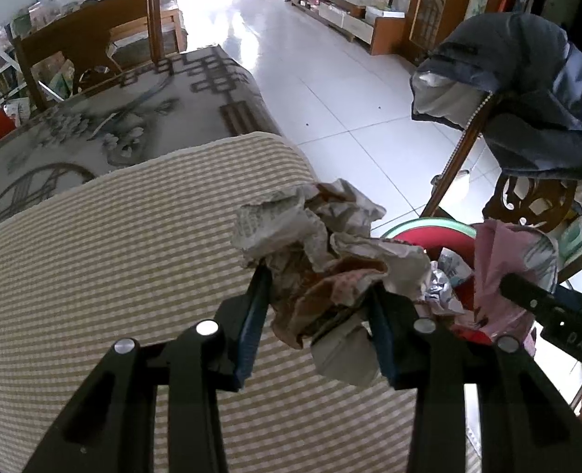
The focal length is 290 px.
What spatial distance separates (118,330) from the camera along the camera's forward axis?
0.786 ft

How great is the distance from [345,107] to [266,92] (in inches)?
20.80

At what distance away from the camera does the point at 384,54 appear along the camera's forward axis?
204.9 centimetres

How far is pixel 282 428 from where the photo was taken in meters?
0.202

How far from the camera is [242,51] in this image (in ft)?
6.681

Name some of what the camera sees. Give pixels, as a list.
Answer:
- blue jacket [566, 104]

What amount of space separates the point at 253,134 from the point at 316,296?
32.1 cm

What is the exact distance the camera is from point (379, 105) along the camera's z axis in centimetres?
162.7

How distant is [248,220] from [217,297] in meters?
0.166

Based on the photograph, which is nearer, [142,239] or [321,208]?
[321,208]

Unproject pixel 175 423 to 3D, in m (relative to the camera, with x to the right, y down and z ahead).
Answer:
(-0.026, 0.042, 0.050)

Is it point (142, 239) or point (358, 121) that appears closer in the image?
point (142, 239)

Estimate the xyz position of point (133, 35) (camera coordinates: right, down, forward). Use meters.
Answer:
(-1.117, -1.290, 1.357)

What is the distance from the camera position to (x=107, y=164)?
0.351 m

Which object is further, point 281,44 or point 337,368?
point 281,44

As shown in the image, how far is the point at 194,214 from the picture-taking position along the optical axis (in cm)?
30.7

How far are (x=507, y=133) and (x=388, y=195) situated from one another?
0.892 m

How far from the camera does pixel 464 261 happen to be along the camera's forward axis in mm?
409
